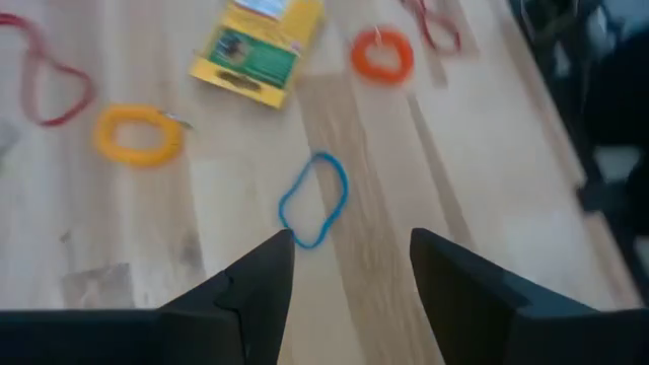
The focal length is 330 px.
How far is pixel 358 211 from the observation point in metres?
0.241

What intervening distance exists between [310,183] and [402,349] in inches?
5.13

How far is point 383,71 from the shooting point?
0.896 feet

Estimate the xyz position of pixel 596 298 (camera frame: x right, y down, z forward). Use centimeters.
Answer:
(21.2, 8.9, 25.5)

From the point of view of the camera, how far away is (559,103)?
30.0 cm

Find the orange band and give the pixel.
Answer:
[382, 54]

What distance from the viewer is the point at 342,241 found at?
0.233 m

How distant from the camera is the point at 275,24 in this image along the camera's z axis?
10.08 inches

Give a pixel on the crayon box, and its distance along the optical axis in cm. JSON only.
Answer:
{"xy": [258, 53], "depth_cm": 24.7}

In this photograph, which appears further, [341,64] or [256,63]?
[341,64]

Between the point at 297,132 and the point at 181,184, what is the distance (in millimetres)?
90

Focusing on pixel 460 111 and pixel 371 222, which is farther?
pixel 460 111

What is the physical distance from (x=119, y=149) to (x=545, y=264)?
32.5 centimetres

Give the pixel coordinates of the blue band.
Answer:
[313, 200]

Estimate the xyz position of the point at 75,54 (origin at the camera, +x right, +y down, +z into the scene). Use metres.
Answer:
(-0.181, -0.095, 0.234)

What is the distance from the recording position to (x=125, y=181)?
8.57 inches

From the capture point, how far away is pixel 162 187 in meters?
0.221

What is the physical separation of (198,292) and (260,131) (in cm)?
19.1

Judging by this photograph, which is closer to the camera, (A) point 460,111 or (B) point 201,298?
(B) point 201,298

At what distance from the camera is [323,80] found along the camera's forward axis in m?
0.264
